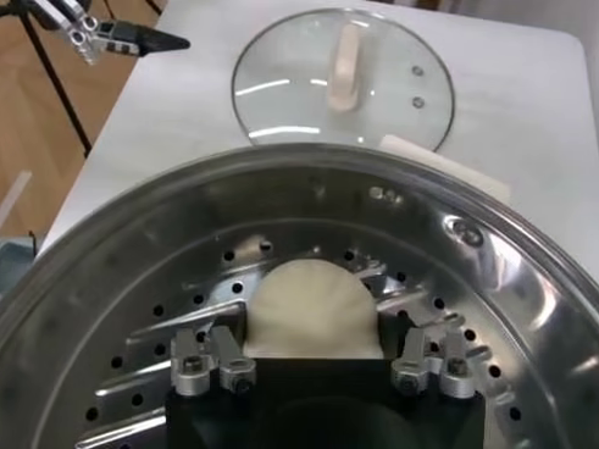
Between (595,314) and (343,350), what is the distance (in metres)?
0.12

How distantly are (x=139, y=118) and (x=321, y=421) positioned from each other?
457 mm

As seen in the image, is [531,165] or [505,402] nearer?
[505,402]

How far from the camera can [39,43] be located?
1082 mm

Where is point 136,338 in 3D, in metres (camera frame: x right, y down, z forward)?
(-0.098, 0.068, 0.236)

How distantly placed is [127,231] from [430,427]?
162 mm

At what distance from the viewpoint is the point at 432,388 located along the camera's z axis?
148 millimetres

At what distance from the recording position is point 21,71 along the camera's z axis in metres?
1.49

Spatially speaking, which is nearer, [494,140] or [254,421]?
[254,421]

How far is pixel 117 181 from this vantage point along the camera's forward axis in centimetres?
44.9

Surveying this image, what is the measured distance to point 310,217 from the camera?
0.863ft

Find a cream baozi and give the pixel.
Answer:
(311, 305)

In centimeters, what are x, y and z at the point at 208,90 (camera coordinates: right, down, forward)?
(-11.8, -17.1, 51.0)

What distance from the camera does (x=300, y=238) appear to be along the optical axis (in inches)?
10.40

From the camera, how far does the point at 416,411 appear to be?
0.14 metres

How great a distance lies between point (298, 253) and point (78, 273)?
0.13 m

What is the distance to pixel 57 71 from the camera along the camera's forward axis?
150.6 centimetres

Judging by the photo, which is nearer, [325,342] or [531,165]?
[325,342]
